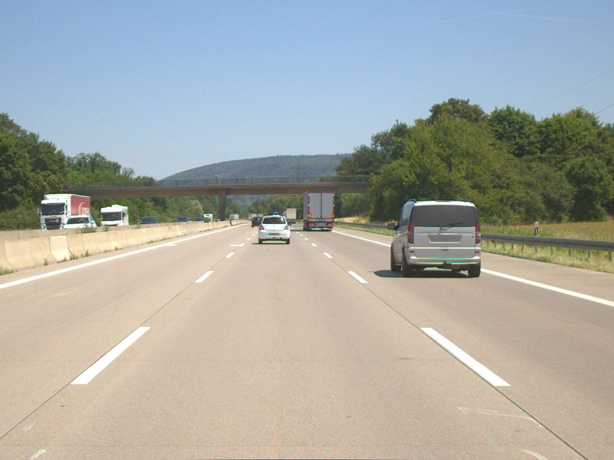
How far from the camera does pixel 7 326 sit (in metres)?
17.9

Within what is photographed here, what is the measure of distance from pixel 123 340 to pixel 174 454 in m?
7.71

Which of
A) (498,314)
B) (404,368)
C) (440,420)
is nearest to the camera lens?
(440,420)

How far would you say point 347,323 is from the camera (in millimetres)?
18520

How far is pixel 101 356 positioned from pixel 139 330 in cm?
328

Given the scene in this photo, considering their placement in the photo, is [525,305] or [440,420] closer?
[440,420]

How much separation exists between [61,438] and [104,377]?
11.3 feet

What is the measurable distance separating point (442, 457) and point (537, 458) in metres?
0.61

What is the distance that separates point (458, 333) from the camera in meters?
17.2

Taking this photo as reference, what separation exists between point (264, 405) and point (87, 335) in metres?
6.60

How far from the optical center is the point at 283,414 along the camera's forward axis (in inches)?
397

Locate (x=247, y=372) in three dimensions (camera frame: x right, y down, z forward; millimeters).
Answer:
(-583, 1384, 12873)

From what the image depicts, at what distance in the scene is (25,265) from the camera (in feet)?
113

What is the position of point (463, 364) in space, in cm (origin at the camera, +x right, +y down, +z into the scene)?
(161, 138, 1353)

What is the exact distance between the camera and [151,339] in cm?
1605

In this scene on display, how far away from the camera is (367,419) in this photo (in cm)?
988

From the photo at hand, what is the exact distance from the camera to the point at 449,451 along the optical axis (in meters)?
8.57

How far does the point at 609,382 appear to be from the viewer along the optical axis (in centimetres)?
1222

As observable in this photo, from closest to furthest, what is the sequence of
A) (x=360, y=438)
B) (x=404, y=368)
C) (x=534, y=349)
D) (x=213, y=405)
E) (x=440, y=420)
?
(x=360, y=438)
(x=440, y=420)
(x=213, y=405)
(x=404, y=368)
(x=534, y=349)

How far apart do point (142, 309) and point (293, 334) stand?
4.58 meters

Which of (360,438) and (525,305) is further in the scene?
(525,305)

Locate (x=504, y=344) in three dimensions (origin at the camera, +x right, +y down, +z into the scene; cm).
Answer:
(236, 135, 1574)

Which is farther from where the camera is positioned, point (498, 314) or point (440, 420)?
point (498, 314)
